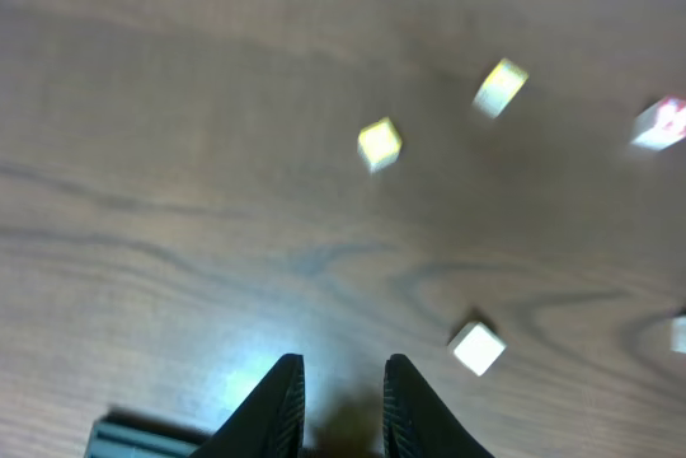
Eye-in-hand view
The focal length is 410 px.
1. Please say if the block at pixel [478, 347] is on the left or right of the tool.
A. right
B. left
A.
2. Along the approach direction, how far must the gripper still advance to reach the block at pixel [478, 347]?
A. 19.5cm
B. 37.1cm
A.
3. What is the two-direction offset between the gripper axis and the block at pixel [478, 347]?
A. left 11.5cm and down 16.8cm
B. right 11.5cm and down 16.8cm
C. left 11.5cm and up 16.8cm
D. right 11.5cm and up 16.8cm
B.
